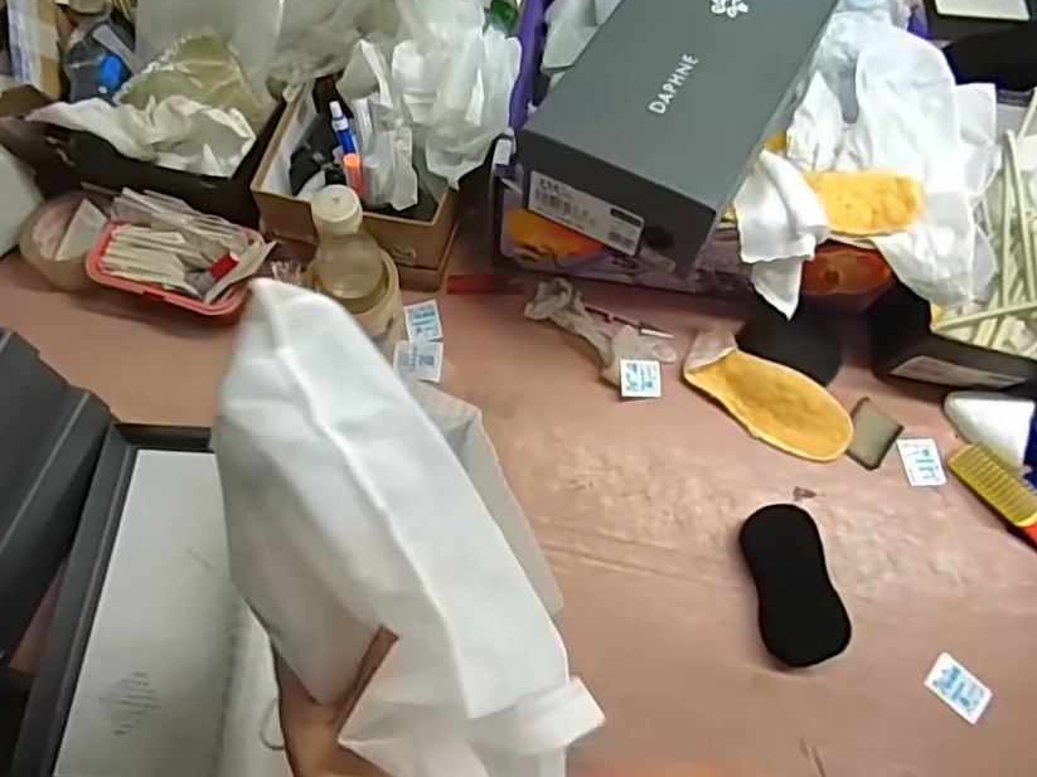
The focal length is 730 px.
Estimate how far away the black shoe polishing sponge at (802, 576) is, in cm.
63.7
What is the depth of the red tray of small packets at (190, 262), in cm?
73.6
